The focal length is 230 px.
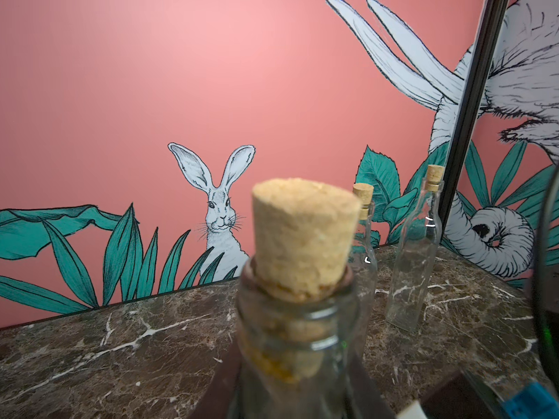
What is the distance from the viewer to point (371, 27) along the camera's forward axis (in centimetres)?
49.1

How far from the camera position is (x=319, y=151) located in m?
0.548

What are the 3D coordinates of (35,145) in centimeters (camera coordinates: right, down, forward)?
(-38.8, -9.6, 39.0)

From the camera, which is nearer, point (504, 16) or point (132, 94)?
point (132, 94)

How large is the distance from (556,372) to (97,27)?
59.7cm

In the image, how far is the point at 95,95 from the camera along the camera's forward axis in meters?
0.391

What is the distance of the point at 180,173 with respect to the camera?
0.471 m

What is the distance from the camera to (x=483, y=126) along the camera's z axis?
59.5 centimetres

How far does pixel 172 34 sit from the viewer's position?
1.291 feet

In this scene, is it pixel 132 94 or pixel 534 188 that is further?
pixel 534 188

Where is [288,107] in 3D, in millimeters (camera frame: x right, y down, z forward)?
(20, -203, 493)

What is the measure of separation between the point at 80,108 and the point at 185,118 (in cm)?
15.6

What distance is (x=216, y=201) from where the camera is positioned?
1.678 ft

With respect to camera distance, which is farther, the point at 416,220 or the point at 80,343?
the point at 80,343

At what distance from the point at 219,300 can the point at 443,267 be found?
1.777 feet

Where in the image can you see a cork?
(301, 239)

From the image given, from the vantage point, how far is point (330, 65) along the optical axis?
49.0 centimetres

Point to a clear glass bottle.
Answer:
[298, 326]

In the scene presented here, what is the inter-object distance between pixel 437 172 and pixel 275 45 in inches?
14.19
